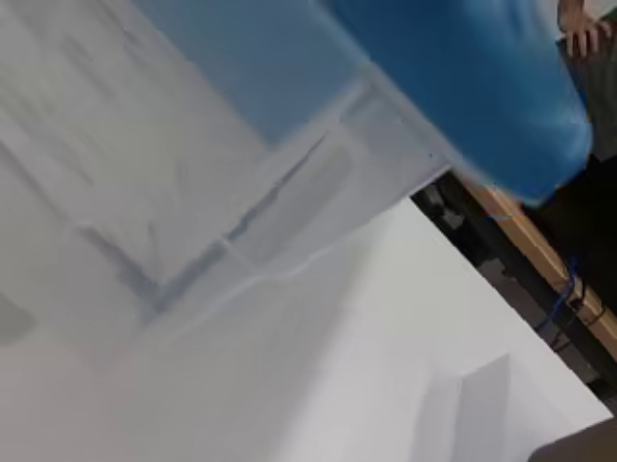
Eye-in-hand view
**Depth check: which is nearer the camera, point column 189, row 424 or point column 457, row 291?
a) point column 189, row 424
b) point column 457, row 291**
a

**Between point column 80, row 437 and point column 577, row 191, which is further from where the shot was taken?
a) point column 577, row 191
b) point column 80, row 437**
a

**Determine whether point column 134, row 416 is located at a distance greater than 10 centimeters from the camera.
a) Yes
b) No**
a

**What's the depth of point column 585, row 47 in this frame?
a) 153.2 centimeters
b) 582.6 centimeters
c) 298.8 centimeters**
a

